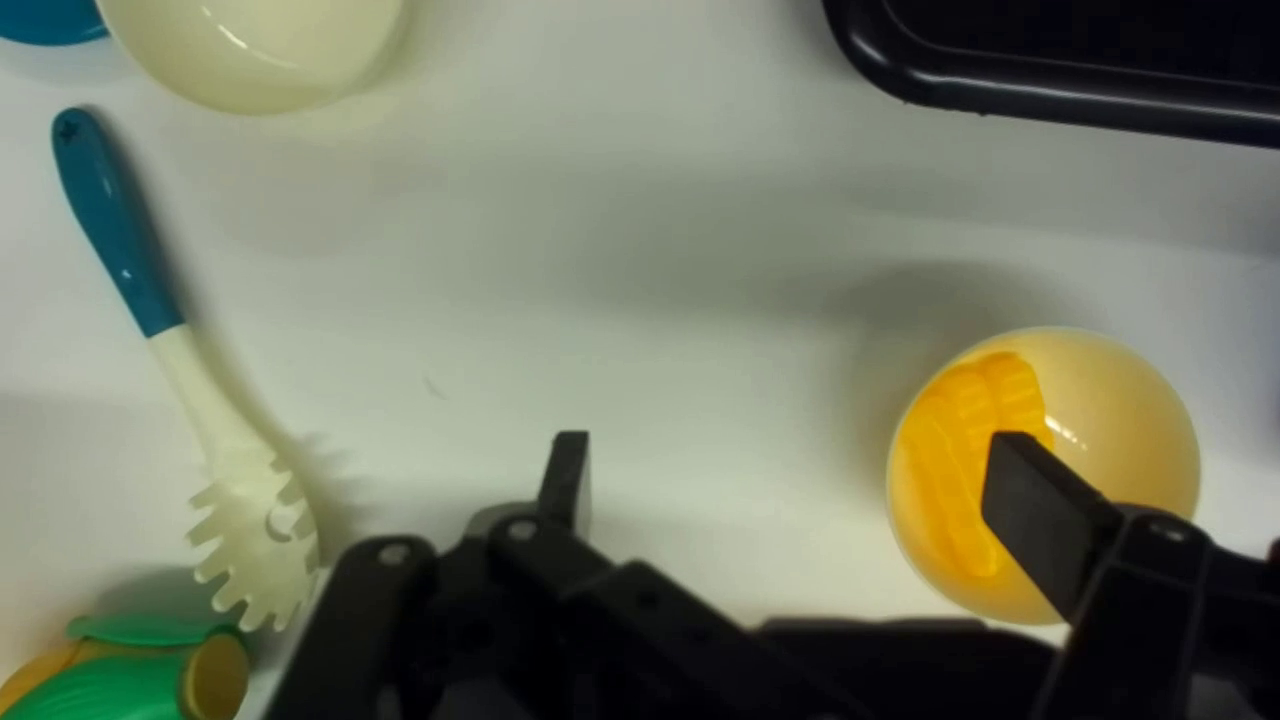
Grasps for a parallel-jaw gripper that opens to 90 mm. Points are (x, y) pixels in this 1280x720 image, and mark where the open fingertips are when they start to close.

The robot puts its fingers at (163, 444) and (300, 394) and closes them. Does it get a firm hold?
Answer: Yes

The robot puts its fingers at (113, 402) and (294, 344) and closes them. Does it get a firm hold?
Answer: Yes

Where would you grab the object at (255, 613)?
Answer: [[144, 379], [249, 347]]

